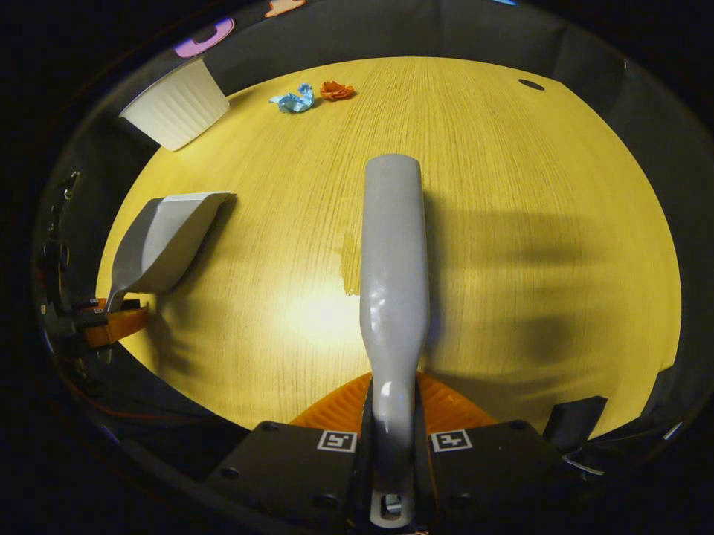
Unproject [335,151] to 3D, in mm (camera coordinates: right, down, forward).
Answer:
(-27, -138, 225)

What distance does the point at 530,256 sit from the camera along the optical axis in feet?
0.499

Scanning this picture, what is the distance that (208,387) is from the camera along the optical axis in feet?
0.611

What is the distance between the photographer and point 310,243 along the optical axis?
19.8 cm

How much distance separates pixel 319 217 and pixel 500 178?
170mm

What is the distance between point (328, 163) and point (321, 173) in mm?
16

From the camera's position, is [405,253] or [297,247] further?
[297,247]

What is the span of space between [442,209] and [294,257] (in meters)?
0.130

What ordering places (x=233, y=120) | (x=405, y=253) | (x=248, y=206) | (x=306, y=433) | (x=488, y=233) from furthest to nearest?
(x=233, y=120) > (x=248, y=206) > (x=488, y=233) > (x=405, y=253) > (x=306, y=433)

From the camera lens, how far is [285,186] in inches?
8.86

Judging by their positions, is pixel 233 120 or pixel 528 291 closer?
pixel 528 291

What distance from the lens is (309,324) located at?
178mm

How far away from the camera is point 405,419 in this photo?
0.087 m

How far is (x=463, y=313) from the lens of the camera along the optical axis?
0.154 m

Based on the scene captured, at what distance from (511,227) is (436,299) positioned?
3.70 inches

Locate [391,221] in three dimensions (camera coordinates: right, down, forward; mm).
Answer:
(17, -27, 119)

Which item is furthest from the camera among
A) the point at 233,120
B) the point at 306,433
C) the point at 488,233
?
the point at 233,120

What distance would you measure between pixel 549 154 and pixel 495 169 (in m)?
0.090

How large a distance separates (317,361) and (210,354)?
12.3 centimetres

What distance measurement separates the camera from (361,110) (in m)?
0.244

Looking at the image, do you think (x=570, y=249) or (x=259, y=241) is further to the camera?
(x=259, y=241)

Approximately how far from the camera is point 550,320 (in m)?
0.135

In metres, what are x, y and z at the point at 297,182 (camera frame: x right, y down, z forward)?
(-0.062, -0.097, 0.222)
